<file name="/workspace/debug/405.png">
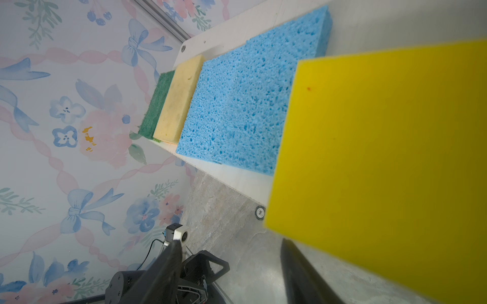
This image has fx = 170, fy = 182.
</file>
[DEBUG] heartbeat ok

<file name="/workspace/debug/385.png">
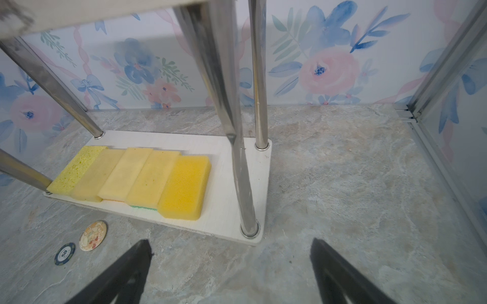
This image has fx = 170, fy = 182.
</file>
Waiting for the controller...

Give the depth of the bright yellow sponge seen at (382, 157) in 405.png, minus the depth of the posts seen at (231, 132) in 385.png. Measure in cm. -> -2.8 cm
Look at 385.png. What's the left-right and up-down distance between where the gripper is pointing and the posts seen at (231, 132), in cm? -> Right: 0.2 cm and up: 5.4 cm
